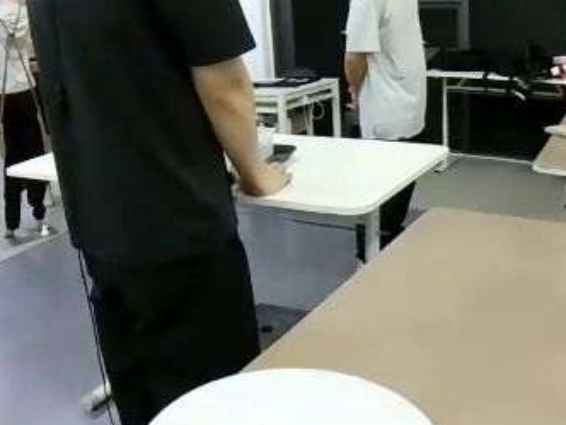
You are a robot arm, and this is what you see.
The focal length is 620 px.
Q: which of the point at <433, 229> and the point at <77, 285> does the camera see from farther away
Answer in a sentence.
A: Seen from the camera, of the point at <433, 229> and the point at <77, 285> the further one is the point at <77, 285>.
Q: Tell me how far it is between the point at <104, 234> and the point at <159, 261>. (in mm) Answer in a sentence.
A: The actual distance between the point at <104, 234> and the point at <159, 261> is close to 114 millimetres.
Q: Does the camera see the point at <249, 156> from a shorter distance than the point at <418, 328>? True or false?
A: false
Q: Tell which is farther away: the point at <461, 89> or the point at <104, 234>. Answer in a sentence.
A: Between the point at <461, 89> and the point at <104, 234>, the object deeper in the scene is the point at <461, 89>.
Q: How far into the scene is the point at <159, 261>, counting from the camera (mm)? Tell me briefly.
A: The scene depth at the point at <159, 261> is 1094 millimetres.
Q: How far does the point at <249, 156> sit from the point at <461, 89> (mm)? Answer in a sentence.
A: In the real scene, the point at <461, 89> and the point at <249, 156> are separated by 3632 millimetres, point to point.
